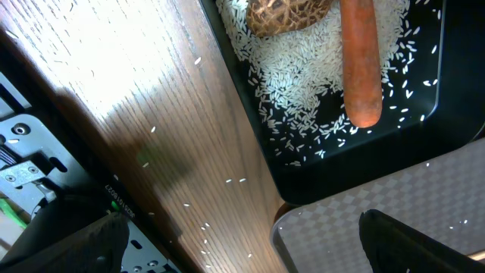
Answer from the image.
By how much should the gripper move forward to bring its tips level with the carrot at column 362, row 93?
It's 11.5 cm.

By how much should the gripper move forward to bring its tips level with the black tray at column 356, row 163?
It's 13.7 cm.

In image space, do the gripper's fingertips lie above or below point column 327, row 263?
The gripper's fingertips appear above point column 327, row 263 in the image.

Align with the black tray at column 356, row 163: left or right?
Right!

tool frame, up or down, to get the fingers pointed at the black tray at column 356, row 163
The gripper should go down.

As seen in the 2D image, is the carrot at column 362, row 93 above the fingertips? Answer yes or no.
Yes.

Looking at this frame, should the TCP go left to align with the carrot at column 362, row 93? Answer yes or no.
No.

